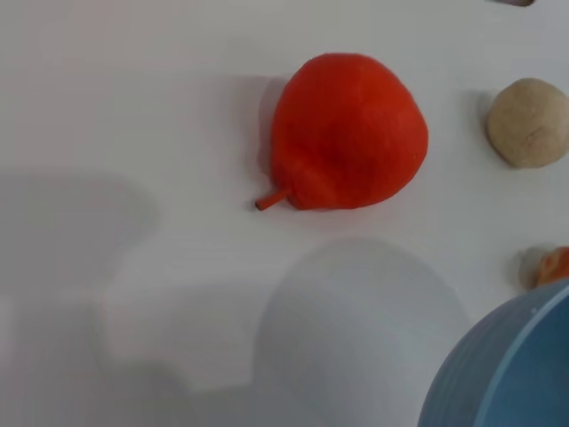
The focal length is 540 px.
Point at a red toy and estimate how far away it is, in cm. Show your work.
Pixel: (350, 133)
Endpoints: (272, 131), (427, 131)
Span in the image = 427 − 272 = 155 px
Actual span ≈ 8.0 cm
Depth = focal length × actual span / span in the image = 540 × 8.0 / 155 = 27.9 cm
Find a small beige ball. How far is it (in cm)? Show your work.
Pixel: (528, 117)
Endpoints: (527, 78), (527, 167)
Span in the image = 167 − 78 = 89 px
Actual span ≈ 6.1 cm
Depth = focal length × actual span / span in the image = 540 × 6.1 / 89 = 37.0 cm
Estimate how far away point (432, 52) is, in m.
0.402
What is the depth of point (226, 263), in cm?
26.2
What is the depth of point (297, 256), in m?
0.282
